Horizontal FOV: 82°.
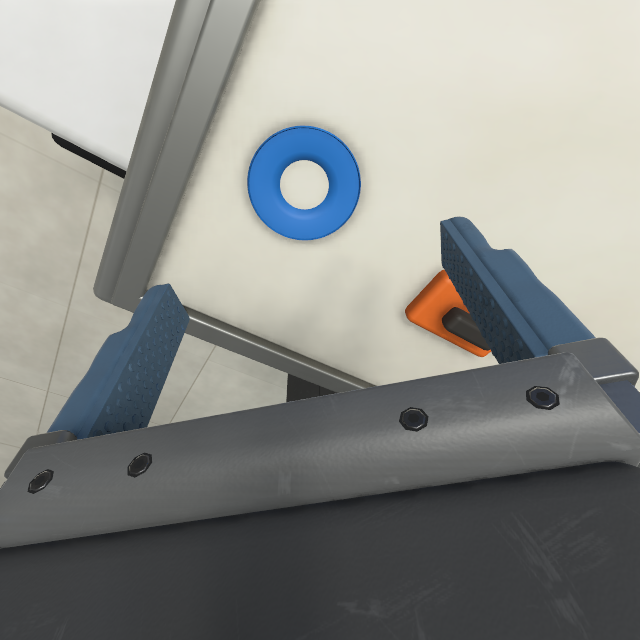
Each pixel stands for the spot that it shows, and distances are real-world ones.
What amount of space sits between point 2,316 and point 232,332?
4.676 feet

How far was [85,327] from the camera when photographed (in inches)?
52.24

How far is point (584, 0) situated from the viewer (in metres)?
0.186

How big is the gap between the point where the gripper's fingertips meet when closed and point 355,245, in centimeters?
12.2

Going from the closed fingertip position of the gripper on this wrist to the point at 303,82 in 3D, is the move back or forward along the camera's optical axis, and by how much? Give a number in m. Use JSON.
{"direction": "forward", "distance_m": 0.050}

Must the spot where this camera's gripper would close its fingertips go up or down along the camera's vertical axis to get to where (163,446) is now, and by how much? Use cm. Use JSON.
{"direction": "down", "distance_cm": 4.3}

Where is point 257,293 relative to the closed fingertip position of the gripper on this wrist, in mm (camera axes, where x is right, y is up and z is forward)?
(-43, 1, 136)

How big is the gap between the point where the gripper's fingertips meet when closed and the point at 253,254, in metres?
0.125

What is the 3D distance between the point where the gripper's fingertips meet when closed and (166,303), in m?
0.057

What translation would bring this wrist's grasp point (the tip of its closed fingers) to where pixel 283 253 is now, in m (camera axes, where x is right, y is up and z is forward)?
(-0.020, 0.029, 0.115)

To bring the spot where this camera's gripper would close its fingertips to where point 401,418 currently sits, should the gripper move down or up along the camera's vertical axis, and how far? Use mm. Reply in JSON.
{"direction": "down", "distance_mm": 36}

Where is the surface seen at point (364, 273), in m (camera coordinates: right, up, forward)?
(0.034, 0.035, 0.281)

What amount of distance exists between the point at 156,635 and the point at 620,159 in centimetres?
31.7

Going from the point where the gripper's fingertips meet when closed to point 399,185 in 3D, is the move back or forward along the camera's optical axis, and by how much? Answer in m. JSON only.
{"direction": "forward", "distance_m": 0.087}

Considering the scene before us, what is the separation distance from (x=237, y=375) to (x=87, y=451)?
1474mm

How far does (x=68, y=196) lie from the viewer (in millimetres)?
1037

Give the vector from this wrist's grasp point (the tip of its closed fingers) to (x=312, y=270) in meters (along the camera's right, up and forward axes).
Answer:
(0.001, 0.018, 0.125)

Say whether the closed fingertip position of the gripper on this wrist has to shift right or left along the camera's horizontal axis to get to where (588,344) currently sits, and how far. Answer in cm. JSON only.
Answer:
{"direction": "right", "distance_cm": 6.4}

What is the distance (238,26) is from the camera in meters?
0.182

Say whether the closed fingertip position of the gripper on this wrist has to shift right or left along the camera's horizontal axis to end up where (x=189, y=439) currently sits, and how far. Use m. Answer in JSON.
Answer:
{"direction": "left", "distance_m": 0.018}
